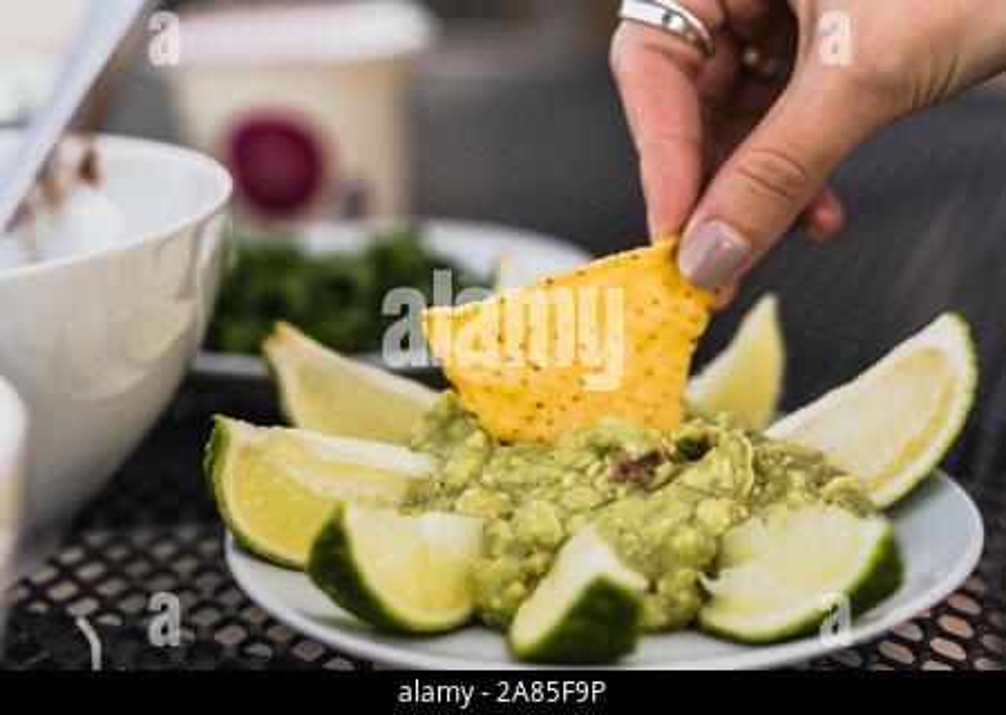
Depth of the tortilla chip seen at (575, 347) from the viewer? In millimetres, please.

415

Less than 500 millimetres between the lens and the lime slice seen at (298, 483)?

yes

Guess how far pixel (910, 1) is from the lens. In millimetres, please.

409

